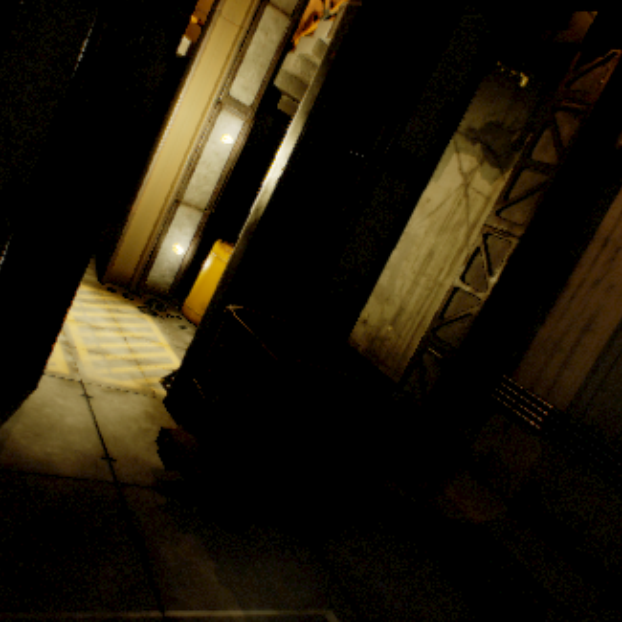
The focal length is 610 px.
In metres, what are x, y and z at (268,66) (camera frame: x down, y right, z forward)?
(-3.52, -0.62, 8.69)

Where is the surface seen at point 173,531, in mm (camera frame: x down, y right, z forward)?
(1497, -953, 4169)

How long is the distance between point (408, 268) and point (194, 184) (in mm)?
3324

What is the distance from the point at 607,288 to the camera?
20.8 feet

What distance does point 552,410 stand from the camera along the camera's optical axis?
20.8 ft

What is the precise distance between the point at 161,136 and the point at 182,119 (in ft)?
1.35

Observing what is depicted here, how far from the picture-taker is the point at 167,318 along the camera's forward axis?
335 inches

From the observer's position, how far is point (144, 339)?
731 centimetres

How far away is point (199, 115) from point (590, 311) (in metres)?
5.56

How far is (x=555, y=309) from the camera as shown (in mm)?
6710

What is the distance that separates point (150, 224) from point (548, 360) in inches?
219

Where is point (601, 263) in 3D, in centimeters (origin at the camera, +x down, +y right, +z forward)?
(-51, 298, 645)

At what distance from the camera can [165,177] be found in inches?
336

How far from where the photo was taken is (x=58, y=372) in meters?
5.50

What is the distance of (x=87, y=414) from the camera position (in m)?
5.05

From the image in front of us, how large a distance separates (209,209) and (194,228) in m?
0.37

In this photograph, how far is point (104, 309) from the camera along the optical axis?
7.65 m
